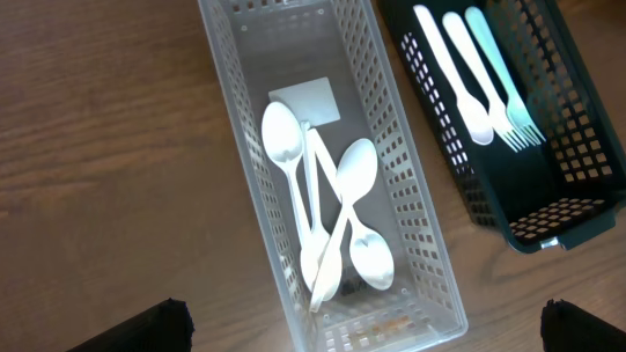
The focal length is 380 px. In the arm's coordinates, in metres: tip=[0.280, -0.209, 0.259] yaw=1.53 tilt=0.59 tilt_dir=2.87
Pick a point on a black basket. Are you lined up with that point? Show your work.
Black basket: pixel (546, 192)
Going straight down, the gripper lands at: (318, 255)
Gap right in the picture ≈ 0.231 m
Gap up in the picture ≈ 0.064 m
Picture right, in the arm's axes = (cos(yaw), sin(yaw)) = (cos(1.53), sin(1.53)) = (0.041, 0.999)
Picture up, in the arm's axes = (-sin(yaw), cos(yaw)) = (-0.999, 0.041)
Move = gap right * picture right + gap up * picture up = 0.231 * (0.041, 0.999) + 0.064 * (-0.999, 0.041) = (-0.054, 0.233) m
Goal = tip + move = (0.280, -0.209) + (-0.054, 0.233) = (0.226, 0.024) m
Distance to move = sqrt((-0.054)^2 + 0.233^2) = 0.239 m
Lined up (within 0.02 m)? 0.239 >= 0.02, so no
